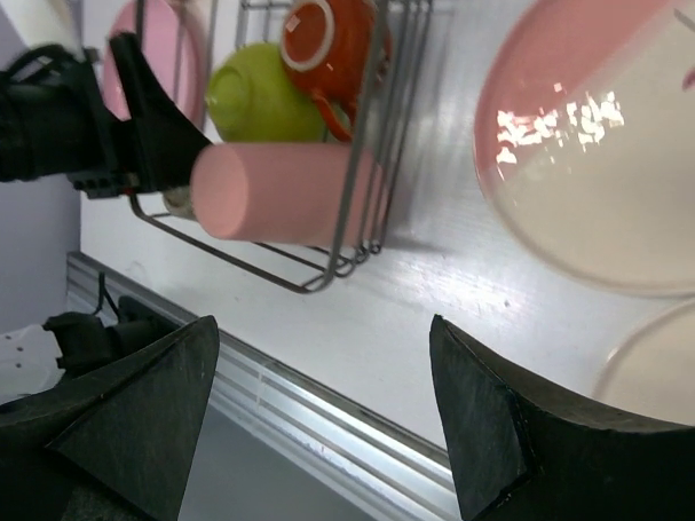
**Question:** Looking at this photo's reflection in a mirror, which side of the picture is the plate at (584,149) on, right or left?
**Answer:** left

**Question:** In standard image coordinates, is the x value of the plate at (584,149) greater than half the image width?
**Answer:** yes

